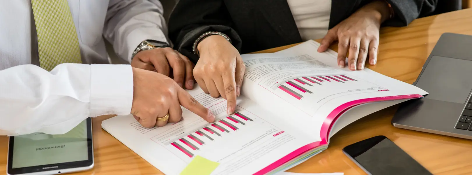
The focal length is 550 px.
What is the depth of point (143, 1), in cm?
107.4
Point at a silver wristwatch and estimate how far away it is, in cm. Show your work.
Pixel: (148, 46)
Edge pixels: (132, 52), (166, 43)
Size in pixels = sqrt((166 - 132)**2 + (52 - 43)**2) = 35 px
Physical size ~ 6.3 cm
Depth = focal length * physical size / size in pixels = 550 * 6.3 / 35 = 99.0 cm
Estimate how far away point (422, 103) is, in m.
0.76
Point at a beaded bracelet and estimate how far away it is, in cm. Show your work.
Pixel: (205, 36)
Edge pixels: (192, 46), (224, 33)
Size in pixels = sqrt((224 - 192)**2 + (46 - 33)**2) = 35 px
Physical size ~ 5.9 cm
Depth = focal length * physical size / size in pixels = 550 * 5.9 / 35 = 92.7 cm
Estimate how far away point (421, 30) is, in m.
0.98
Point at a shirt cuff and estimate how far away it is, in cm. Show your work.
Pixel: (111, 89)
Edge pixels: (108, 114), (113, 64)
Size in pixels = sqrt((113 - 108)**2 + (114 - 64)**2) = 50 px
Physical size ~ 6.6 cm
Depth = focal length * physical size / size in pixels = 550 * 6.6 / 50 = 72.6 cm
